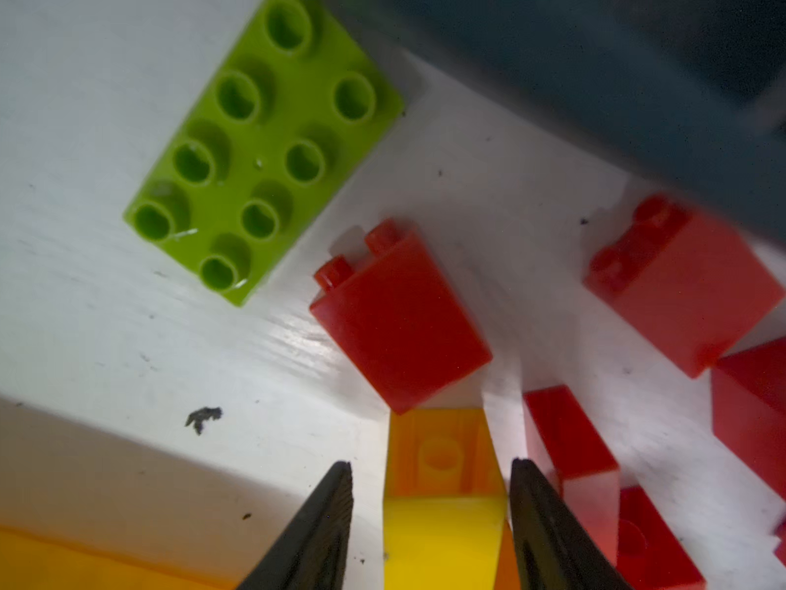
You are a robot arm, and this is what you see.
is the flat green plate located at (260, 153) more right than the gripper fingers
no

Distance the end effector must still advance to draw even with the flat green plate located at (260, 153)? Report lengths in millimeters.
Around 17 millimeters to go.

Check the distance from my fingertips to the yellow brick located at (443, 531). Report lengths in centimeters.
That's about 1.5 centimeters.

